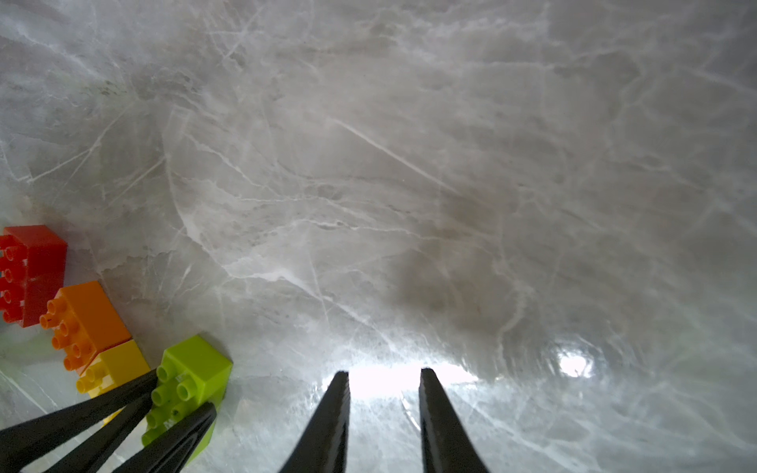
Would a gripper entering from the left border of the photo reach the lime green brick seen at (x=192, y=370) sooner than one entering from the right border?
=> yes
Which way does the lime green brick seen at (x=192, y=370) travel if it's shoved outward, away from the photo's middle, right or left?
=> left
Suppose I mirror this picture across its vertical axis. Would the orange brick seen at (x=82, y=317) then appear on the right or left?
=> right
